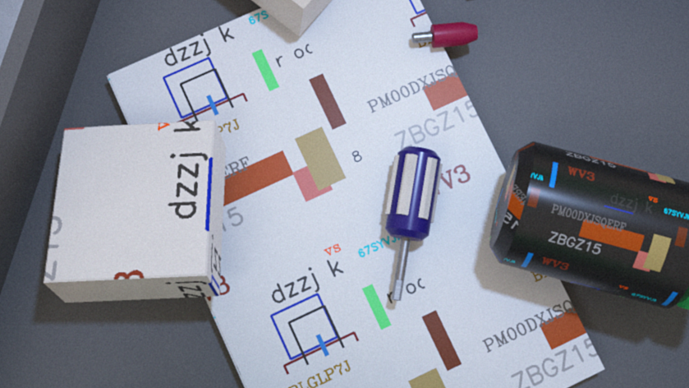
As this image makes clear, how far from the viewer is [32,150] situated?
0.46 m

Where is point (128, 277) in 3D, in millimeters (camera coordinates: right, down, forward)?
(-98, 38, 411)

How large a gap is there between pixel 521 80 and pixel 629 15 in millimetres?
72

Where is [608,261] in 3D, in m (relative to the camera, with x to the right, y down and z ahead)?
(0.120, 0.031, 0.412)

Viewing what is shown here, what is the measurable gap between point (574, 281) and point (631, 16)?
0.538ft

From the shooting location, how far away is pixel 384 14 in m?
0.48

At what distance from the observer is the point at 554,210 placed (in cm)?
40.9

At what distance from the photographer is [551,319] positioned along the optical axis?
1.516 ft

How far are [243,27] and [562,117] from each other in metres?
0.18

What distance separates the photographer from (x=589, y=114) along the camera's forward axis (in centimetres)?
49.1

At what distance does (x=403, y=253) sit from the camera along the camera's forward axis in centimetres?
45.1

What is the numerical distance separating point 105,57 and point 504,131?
0.719 ft

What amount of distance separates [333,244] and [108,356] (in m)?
0.13

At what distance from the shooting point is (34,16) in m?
0.42

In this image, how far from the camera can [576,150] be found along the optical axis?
48.8cm

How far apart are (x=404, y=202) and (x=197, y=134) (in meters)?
0.11

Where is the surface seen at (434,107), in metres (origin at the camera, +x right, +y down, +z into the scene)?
(0.047, -0.046, 0.477)

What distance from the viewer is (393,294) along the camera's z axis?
1.471 ft
